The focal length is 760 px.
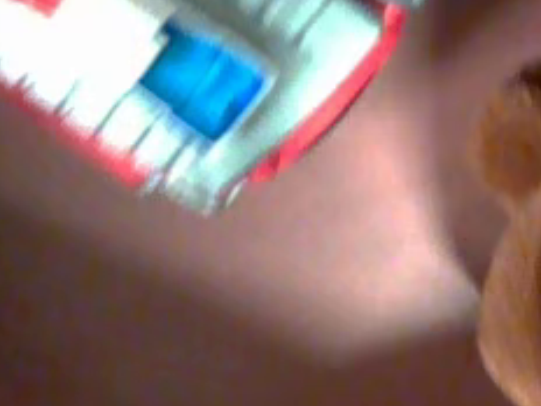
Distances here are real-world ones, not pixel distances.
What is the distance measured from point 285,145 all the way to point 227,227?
7.5 cm

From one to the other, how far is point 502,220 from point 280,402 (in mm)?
68

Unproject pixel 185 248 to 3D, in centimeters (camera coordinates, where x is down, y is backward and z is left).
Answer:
(1.0, -16.5, 1.8)

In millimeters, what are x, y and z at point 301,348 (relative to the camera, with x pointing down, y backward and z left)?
(33, -175, -8)

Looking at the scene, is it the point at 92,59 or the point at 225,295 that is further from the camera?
the point at 225,295

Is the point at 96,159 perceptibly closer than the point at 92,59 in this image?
No

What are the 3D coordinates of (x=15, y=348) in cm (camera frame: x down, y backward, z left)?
(3.4, -17.9, 5.9)

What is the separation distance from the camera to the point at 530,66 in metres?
0.143

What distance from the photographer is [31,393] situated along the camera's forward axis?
0.178 metres

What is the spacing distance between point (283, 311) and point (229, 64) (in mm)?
101

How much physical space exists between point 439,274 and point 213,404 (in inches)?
2.48

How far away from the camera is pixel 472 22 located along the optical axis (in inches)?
5.52

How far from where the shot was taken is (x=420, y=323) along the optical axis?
170 millimetres

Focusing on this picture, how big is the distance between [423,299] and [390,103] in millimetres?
46

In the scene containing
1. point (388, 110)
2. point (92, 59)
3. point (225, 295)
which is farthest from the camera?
point (225, 295)

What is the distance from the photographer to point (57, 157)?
0.157m

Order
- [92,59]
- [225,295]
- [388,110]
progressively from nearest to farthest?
[92,59], [388,110], [225,295]

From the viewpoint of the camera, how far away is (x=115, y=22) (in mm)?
74

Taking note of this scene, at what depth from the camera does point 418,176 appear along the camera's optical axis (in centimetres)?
15.4

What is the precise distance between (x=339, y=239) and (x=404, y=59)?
0.041 metres

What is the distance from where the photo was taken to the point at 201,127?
0.081 metres

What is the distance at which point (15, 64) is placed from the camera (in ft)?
0.254
